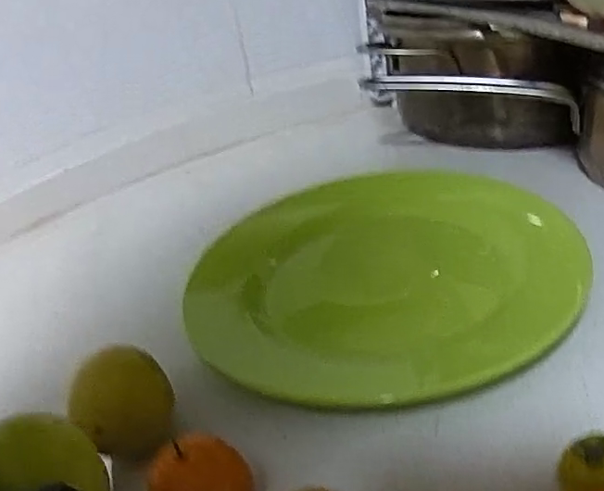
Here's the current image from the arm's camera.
The extra depth of point (427, 166) over point (311, 467) is 24 centimetres.
Point (342, 17) sits 58 centimetres from the camera.
Straight-line distance, point (233, 158) to point (90, 179): 15 centimetres.
From the lens, point (233, 158) is about 56 centimetres away.
Relative to the camera, point (90, 179) sits at a depth of 55 centimetres.
Of point (297, 255) and point (18, 248), the one with the larger depth is point (18, 248).
